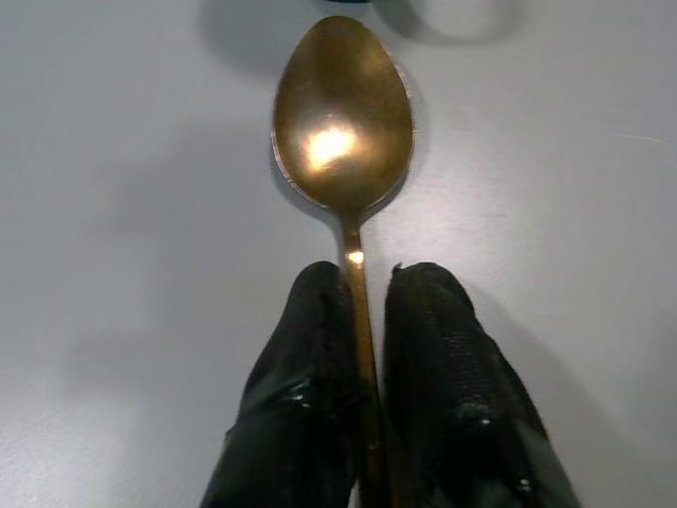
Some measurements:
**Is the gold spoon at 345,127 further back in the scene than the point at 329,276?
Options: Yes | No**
Yes

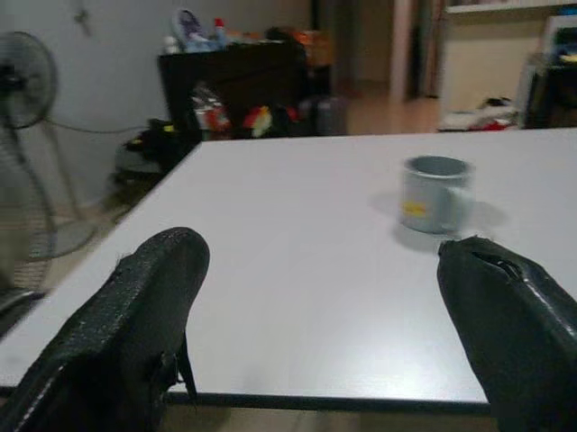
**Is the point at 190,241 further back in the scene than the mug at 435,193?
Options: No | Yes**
No

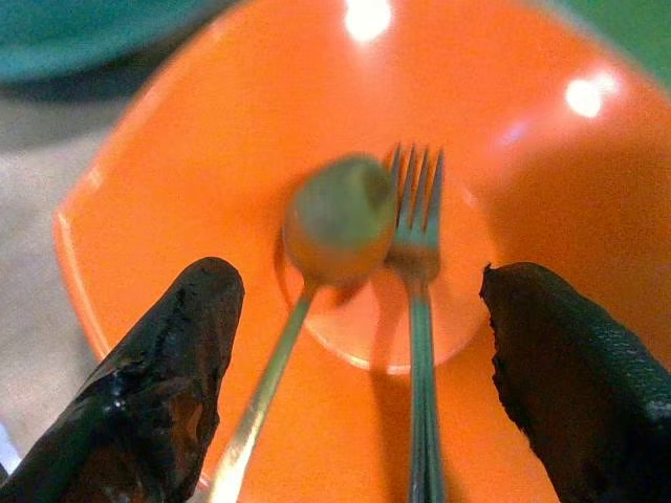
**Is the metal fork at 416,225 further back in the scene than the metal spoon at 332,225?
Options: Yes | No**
Yes

